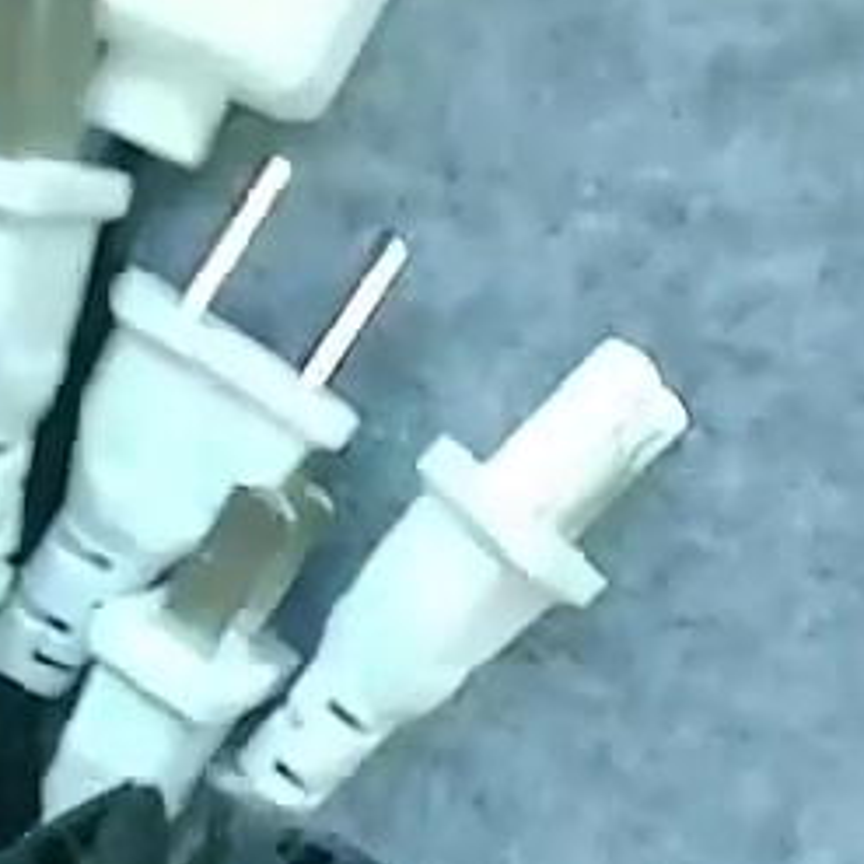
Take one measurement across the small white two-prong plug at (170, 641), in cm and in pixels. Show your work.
Physical span ≈ 1.5 cm
Edge pixels: (120, 600), (252, 708)
Span in pixels = √((252 - 120)² + (708 - 600)²) = 171 px
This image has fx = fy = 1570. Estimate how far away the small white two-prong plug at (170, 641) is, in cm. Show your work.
Depth = focal length × physical span / span in pixels = 1570 × 1.5 / 171 = 13.8 cm
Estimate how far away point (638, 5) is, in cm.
14.1
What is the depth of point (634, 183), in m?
0.14
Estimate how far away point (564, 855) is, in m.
0.15
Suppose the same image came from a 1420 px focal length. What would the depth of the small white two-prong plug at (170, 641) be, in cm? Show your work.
Depth = focal length × physical span / span in pixels = 1420 × 1.5 / 171 = 12.5 cm
